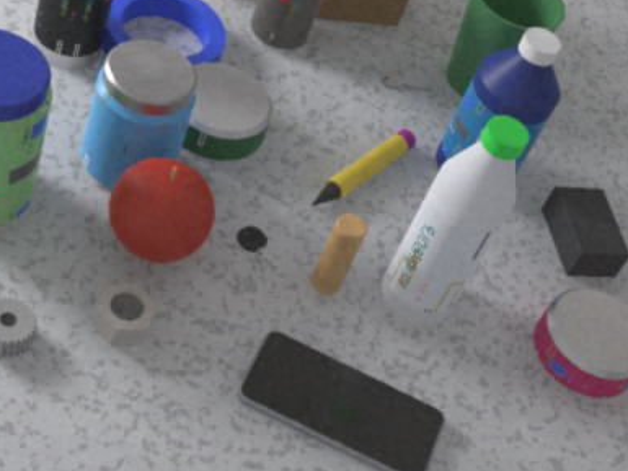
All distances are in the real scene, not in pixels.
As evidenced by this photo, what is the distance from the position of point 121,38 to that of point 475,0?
0.302m

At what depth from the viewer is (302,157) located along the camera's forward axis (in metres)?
1.114

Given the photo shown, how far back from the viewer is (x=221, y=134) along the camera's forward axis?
1.056 metres

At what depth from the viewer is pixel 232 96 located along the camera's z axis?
1084mm

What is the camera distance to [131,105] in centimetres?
96.3

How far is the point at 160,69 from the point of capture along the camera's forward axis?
3.225 ft

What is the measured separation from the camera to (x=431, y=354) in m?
1.017

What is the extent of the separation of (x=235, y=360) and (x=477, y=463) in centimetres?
18.7

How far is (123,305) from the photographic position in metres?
0.956

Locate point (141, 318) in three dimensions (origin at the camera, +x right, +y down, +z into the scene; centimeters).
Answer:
(-12.0, 5.8, 93.5)

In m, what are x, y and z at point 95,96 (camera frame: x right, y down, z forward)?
(-0.160, -0.102, 0.989)

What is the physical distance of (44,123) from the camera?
92.6cm
